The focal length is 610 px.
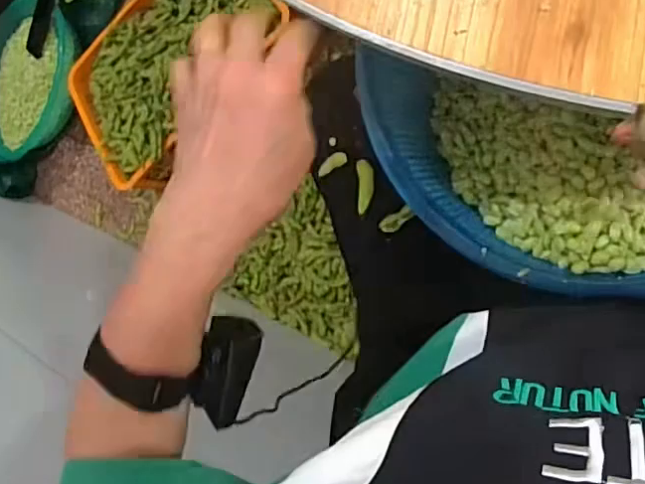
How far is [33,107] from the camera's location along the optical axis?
1.354 metres

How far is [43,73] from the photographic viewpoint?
1.319 m

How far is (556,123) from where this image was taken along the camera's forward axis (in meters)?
0.485

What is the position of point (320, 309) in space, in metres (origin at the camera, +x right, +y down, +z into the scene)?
(-0.005, 0.120, 1.103)

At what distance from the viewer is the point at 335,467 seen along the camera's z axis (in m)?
0.250

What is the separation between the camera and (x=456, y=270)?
1.612 ft

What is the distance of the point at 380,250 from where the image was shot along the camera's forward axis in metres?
0.543

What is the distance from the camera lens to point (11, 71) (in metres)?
1.362

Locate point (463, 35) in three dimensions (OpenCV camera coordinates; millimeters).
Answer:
(79, -123, 342)

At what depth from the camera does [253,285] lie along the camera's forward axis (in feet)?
3.934

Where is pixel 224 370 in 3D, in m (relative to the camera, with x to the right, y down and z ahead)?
(-0.062, 0.076, 0.363)

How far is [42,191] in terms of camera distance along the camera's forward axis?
1445 mm
